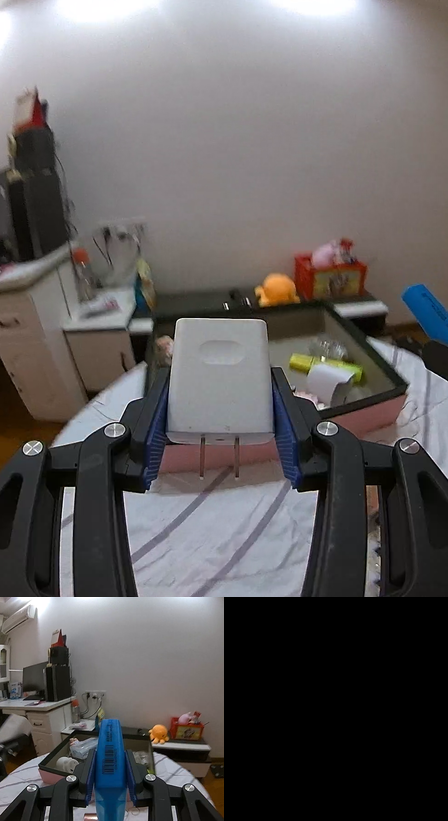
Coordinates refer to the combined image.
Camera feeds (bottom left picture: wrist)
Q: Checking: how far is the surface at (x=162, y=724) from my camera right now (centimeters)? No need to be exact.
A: 137 cm.
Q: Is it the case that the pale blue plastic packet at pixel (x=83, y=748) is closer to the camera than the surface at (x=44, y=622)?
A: Yes.
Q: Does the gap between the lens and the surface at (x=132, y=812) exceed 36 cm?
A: No.
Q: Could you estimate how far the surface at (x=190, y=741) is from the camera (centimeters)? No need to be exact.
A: 108 cm.
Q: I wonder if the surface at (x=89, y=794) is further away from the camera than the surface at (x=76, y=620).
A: No.
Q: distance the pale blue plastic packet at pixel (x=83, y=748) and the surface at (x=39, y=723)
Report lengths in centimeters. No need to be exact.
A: 98 cm.
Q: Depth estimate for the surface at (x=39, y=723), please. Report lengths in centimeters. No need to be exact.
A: 111 cm.
